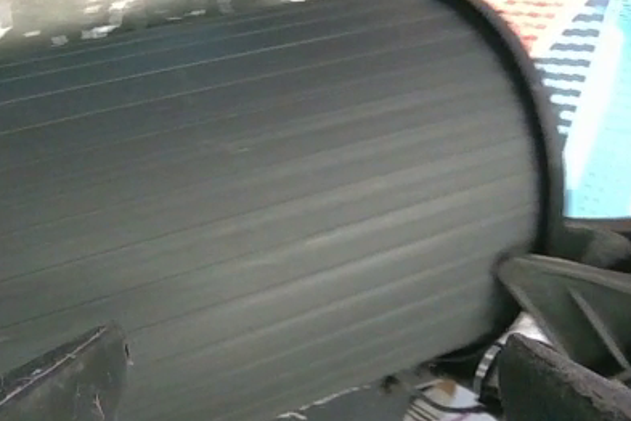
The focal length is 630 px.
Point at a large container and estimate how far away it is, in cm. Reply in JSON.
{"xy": [283, 192], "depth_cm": 25.6}
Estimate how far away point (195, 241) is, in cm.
24.4
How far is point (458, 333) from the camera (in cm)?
31.4
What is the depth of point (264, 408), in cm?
27.8
